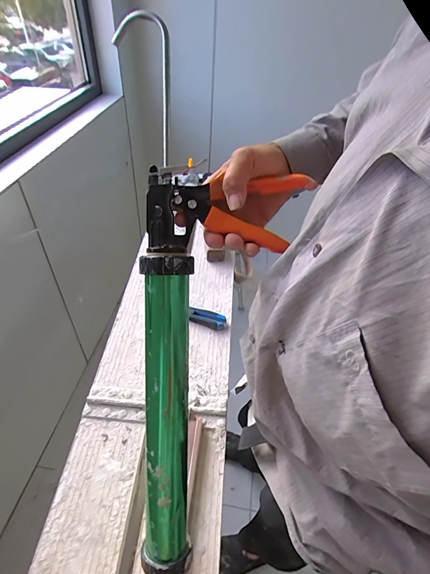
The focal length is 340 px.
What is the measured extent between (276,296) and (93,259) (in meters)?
1.288

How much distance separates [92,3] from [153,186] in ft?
3.562

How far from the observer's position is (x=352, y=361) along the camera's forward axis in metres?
0.223

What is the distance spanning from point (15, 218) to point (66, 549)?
3.066 feet

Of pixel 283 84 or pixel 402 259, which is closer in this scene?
pixel 402 259

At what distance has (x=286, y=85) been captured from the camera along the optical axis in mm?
1749

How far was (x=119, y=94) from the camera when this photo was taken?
139.6cm

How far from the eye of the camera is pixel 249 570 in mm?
1026

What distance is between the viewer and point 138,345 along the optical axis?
717 mm

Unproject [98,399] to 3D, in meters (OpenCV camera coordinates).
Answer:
(-0.218, 0.211, 0.630)

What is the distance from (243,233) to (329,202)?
0.490 feet

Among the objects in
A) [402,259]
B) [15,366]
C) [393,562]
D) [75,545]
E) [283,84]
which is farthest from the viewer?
[283,84]

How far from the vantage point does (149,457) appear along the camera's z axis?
399 mm

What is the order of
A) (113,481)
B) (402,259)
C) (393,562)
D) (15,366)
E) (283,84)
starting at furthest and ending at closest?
(283,84)
(15,366)
(113,481)
(393,562)
(402,259)

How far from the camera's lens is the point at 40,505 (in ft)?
3.596

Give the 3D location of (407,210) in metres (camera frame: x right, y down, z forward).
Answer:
(0.104, -0.041, 0.187)

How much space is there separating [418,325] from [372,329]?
2.5cm

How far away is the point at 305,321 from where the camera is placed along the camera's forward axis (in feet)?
0.904

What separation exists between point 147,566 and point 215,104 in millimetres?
1681

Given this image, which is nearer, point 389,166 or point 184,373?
point 389,166

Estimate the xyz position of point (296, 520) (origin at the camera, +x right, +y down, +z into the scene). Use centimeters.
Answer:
(8.7, 24.9, 36.4)

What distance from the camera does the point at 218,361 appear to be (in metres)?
0.703

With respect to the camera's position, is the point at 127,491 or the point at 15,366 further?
the point at 15,366
